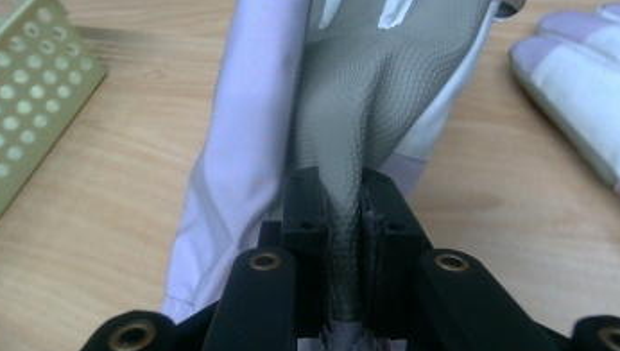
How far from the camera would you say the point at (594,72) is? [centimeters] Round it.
Approximately 20 cm.
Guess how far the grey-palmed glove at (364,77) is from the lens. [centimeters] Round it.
Approximately 10 cm.
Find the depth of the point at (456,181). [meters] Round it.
Approximately 0.22 m.
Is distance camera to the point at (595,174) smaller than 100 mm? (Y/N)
N.
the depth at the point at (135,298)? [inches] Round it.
Approximately 9 in.
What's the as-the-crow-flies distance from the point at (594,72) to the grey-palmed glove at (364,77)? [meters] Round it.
Approximately 0.16 m.
